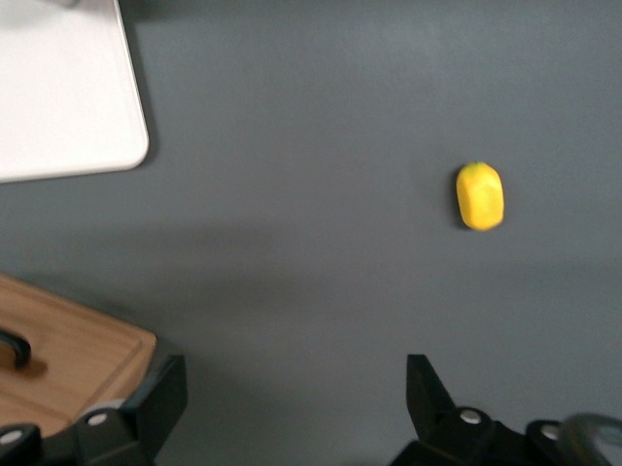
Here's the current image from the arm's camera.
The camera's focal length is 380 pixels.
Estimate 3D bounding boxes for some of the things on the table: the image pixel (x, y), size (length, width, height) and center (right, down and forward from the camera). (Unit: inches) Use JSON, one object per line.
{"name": "yellow toy fruit", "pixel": [479, 186], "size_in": [3.1, 1.8, 1.9], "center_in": [7.8, -1.8, 17.6]}

